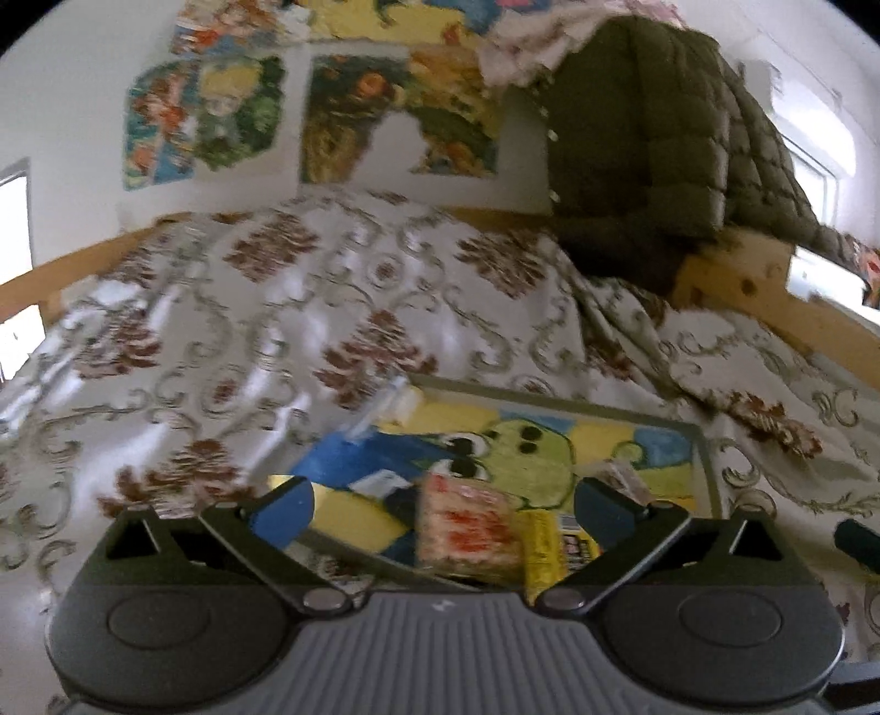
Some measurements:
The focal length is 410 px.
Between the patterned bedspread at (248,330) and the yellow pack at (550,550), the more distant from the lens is the patterned bedspread.
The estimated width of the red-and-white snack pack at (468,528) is 7.2 centimetres.
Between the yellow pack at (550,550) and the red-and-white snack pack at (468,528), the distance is 5.9 centimetres.
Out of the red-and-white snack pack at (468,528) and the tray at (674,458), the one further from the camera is the tray.
